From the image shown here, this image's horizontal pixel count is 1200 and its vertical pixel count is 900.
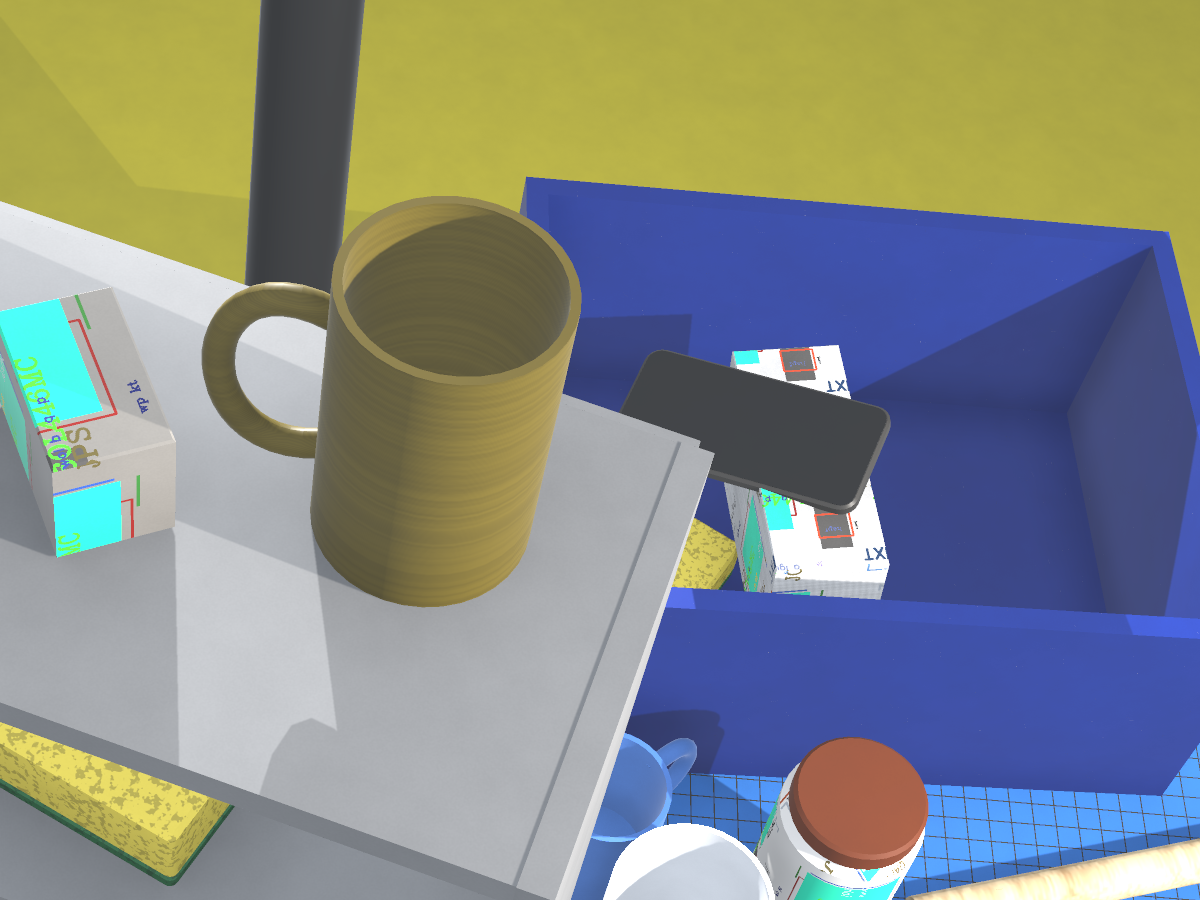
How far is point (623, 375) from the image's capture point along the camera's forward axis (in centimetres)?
147.9

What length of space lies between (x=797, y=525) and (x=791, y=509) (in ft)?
0.037

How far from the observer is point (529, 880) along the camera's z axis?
25.88 inches

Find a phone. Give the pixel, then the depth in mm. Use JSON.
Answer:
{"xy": [764, 428], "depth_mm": 1302}

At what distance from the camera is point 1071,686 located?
4.109 feet

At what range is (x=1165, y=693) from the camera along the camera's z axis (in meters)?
1.262

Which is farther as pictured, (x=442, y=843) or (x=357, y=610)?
(x=357, y=610)

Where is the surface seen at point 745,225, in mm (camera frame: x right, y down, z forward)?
(88, -135, 1369)

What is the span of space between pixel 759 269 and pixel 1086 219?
170.4 centimetres

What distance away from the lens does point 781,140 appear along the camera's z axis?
118.29 inches

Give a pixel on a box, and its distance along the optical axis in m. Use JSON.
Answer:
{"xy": [86, 421], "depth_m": 0.676}

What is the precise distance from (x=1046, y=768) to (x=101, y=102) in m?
1.874

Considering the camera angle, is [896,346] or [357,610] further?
[896,346]

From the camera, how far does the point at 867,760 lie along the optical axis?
1183mm

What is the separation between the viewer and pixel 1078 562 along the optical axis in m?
1.450

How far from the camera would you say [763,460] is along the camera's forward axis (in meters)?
1.290

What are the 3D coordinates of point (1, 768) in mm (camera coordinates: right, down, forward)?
(-206, 109, 782)

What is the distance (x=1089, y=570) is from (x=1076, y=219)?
64.18 inches

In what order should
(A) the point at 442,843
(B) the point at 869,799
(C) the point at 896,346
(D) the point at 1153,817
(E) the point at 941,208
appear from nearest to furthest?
(A) the point at 442,843
(B) the point at 869,799
(D) the point at 1153,817
(C) the point at 896,346
(E) the point at 941,208
